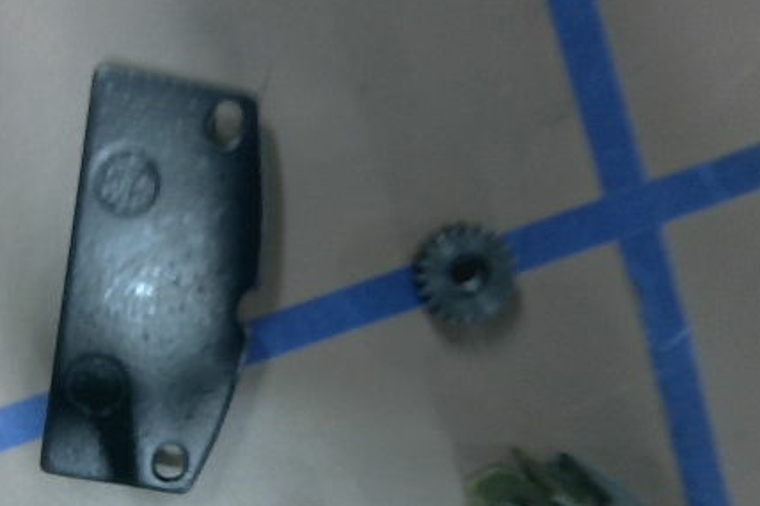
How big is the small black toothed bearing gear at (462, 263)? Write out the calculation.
Real size ≈ 2.2 cm
Edge pixels: (460, 223), (467, 324)
Apparent size = √((467 − 460)² + (324 − 223)²) = 101 px
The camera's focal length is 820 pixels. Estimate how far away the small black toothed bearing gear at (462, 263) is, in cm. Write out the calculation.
Distance = focal length × real size / apparent size = 820 × 2.2 / 101 = 17.9 cm
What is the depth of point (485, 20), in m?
0.176
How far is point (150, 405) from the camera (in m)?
0.180
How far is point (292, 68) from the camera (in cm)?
17.8
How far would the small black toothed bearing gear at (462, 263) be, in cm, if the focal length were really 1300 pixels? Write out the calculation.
Distance = focal length × real size / apparent size = 1300 × 2.2 / 101 = 28.3 cm
